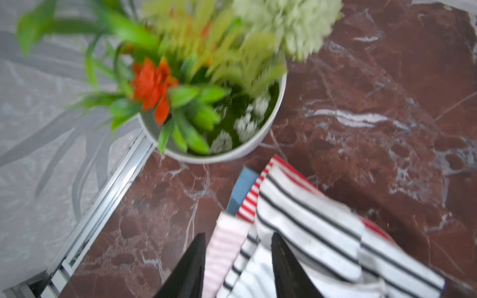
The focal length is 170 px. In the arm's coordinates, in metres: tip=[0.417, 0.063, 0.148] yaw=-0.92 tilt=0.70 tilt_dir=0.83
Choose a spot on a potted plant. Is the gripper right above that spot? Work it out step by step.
Potted plant: pixel (206, 103)
Spot straight below the gripper: (250, 215)
Error right in the picture ≈ -0.017 m
Error up in the picture ≈ 0.076 m
Picture right, in the arm's axes = (cos(yaw), sin(yaw)) = (cos(-0.92), sin(-0.92)) = (0.606, -0.796)
Picture up, in the arm's axes = (-sin(yaw), cos(yaw)) = (0.796, 0.606)
Move = error right × picture right + error up × picture up = -0.017 × (0.606, -0.796) + 0.076 × (0.796, 0.606) = (0.050, 0.060) m
New position = tip + move = (0.417, 0.063) + (0.050, 0.060) = (0.467, 0.123) m
Distance to move = √(0.050² + 0.060²) = 0.078 m
Lined up (within 0.02 m)? 0.078 ≥ 0.02, so no
